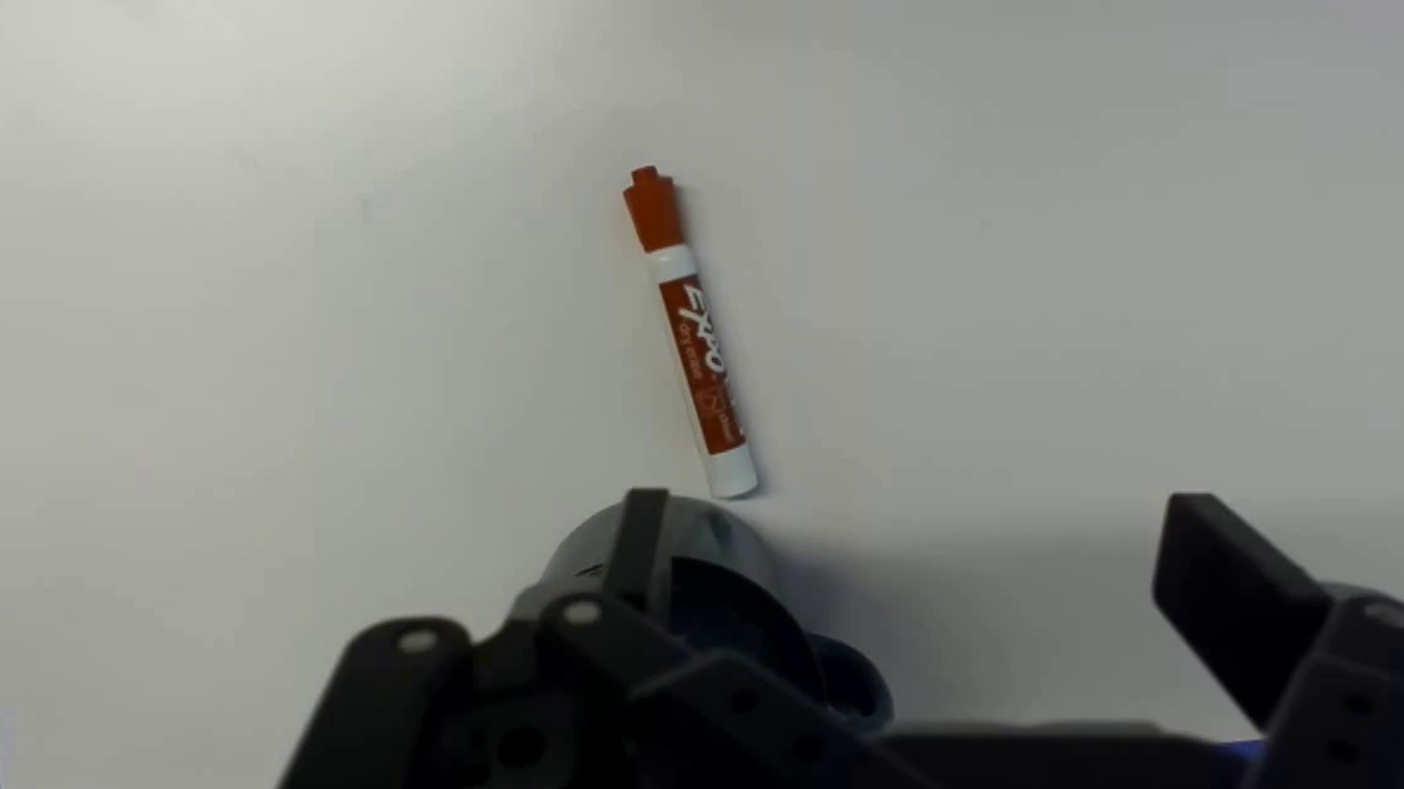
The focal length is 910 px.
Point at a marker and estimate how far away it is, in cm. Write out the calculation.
Position in the image: (697, 345)
Edge pixels: (642, 167), (740, 497)
Span in pixels = √((740 - 642)² + (497 - 167)²) = 344 px
Actual span ≈ 12.8 cm
Distance from the camera = focal length × actual span / span in pixels = 910 × 12.8 / 344 = 33.9 cm
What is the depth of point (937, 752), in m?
0.094
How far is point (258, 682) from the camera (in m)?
0.357
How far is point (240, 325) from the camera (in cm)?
33.4
